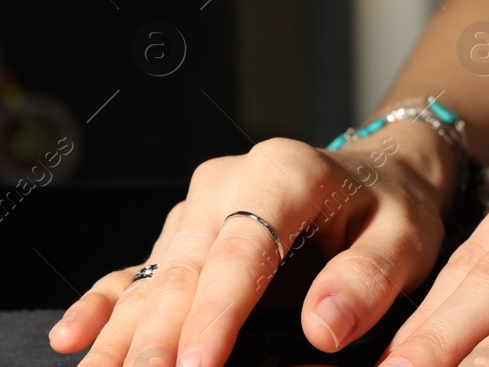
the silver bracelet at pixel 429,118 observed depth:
67 cm
